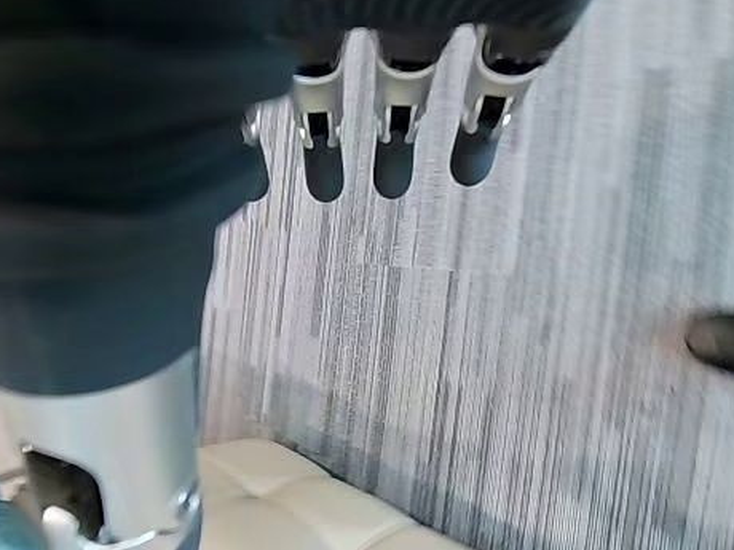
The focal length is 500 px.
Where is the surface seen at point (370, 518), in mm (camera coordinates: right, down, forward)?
(6, 340, 697)

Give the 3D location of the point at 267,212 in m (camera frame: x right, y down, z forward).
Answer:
(-0.201, -0.127, 1.010)

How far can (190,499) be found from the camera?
71mm

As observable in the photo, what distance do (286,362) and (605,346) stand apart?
0.533 meters

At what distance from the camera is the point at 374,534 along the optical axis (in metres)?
0.657

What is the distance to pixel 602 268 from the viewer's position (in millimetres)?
613

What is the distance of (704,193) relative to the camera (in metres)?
0.563

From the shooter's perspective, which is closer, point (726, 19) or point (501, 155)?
point (726, 19)

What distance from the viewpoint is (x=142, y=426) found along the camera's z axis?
0.058m

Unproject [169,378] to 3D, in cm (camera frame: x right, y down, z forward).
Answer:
(-2.5, 1.3, 6.0)

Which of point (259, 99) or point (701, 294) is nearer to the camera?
point (259, 99)

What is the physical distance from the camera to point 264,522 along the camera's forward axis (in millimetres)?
642

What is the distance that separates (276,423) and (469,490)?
1.282 ft

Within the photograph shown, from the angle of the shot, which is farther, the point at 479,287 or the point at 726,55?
the point at 479,287

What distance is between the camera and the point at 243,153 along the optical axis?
2.49 inches

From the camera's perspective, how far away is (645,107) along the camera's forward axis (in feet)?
1.987

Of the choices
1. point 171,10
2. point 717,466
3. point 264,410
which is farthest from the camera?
point 264,410

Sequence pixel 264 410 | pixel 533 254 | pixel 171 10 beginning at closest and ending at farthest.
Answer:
pixel 171 10
pixel 533 254
pixel 264 410

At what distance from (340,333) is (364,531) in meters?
0.309

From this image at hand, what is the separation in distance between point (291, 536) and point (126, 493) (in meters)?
0.641

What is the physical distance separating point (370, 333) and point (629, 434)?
1.198ft

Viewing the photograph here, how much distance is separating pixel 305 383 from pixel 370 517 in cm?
26.5

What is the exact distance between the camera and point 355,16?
0.231 feet
